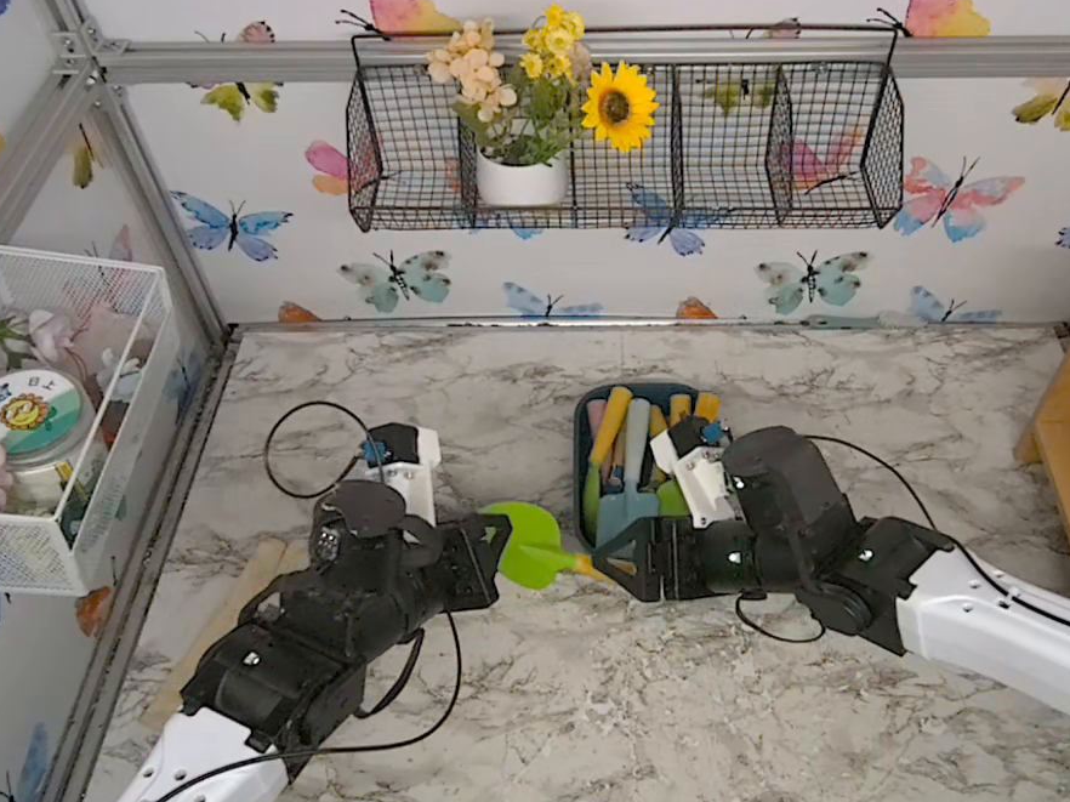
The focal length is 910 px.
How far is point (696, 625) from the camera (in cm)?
96.4
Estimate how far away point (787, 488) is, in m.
0.623
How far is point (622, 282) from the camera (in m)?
1.221
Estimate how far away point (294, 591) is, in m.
0.564
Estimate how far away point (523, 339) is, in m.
1.231
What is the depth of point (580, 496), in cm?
99.4
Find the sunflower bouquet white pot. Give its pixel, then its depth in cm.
(525, 98), 88.0 cm
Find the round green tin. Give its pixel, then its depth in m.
(37, 415), 0.667 m
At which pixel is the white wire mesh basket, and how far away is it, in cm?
(13, 439), 65.2 cm
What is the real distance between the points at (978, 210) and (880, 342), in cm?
20.5
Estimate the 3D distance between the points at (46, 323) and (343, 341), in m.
0.477
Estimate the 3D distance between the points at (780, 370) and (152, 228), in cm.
79.2
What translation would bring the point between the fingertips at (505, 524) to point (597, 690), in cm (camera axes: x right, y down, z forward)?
7.6, 18.5, 15.3
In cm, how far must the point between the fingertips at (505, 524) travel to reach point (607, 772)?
27.9
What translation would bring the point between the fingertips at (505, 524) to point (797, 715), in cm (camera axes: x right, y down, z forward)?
27.3, 20.4, 13.9
